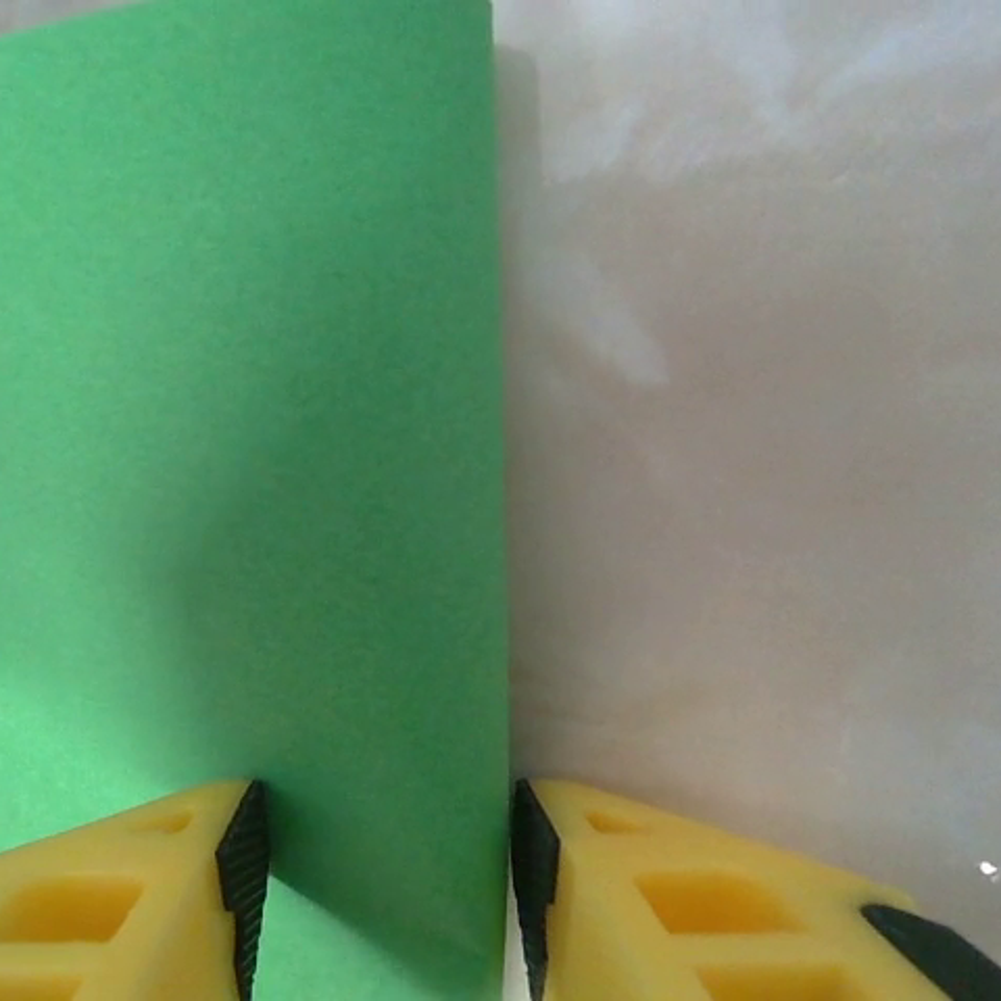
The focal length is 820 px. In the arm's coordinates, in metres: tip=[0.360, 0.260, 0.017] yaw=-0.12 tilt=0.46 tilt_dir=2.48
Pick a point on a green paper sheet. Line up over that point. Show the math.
Green paper sheet: at (142, 272)
Going straight down, the gripper lands at: (398, 809)
Gap right in the image ≈ -0.030 m
Gap up in the image ≈ 0.061 m
Image right, in the arm's axes = (cos(yaw), sin(yaw)) = (cos(-0.12), sin(-0.12)) = (0.993, -0.120)
Image up, in the arm's axes = (-sin(yaw), cos(yaw)) = (0.120, 0.993)
Move = gap right × image right + gap up × image up = -0.030 × (0.993, -0.120) + 0.061 × (0.120, 0.993) = (-0.022, 0.064) m
New position = tip + move = (0.360, 0.260) + (-0.022, 0.064) = (0.338, 0.324) m
Distance to move = √((-0.022)² + 0.064²) = 0.068 m
Lined up to begin with (within 0.02 m)? 0.068 ≥ 0.02, so no
